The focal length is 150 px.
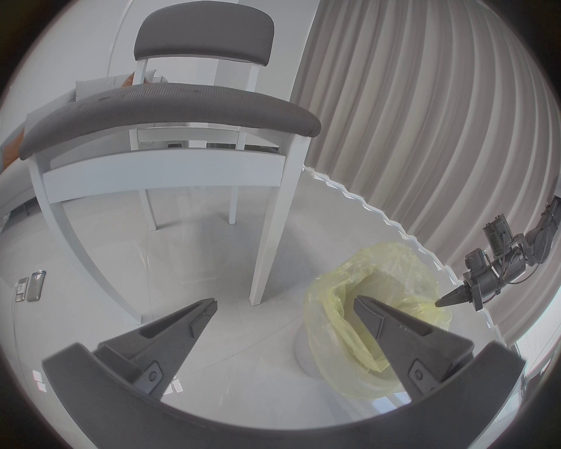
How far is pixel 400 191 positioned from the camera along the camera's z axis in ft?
3.321

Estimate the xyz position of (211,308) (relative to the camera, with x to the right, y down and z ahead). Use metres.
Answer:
(-0.046, 0.055, 0.087)

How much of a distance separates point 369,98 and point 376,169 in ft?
2.179

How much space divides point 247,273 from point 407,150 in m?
1.389

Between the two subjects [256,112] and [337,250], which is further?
[337,250]

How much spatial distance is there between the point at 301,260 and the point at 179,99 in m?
0.573

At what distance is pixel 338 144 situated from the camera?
1372 millimetres

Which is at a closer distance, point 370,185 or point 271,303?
point 271,303

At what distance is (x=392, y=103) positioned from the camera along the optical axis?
83.5cm

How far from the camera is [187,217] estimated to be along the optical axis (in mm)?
613

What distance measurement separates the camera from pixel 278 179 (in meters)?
0.188

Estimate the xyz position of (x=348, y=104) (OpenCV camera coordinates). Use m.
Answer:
(0.643, -1.159, 1.147)

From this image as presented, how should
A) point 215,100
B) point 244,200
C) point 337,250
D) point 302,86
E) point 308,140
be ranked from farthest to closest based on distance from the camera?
point 302,86
point 244,200
point 337,250
point 308,140
point 215,100

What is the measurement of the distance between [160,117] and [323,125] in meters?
1.712

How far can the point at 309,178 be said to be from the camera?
1.500m

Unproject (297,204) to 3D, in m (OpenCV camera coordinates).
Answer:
(0.098, -0.128, 0.948)

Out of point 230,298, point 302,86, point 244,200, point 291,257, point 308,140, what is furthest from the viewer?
point 302,86

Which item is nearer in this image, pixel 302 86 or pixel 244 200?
pixel 244 200

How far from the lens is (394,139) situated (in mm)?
932

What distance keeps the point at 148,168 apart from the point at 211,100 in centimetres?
8.7

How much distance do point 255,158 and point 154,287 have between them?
1.534ft

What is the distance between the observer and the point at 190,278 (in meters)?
0.406

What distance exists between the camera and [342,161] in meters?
1.352
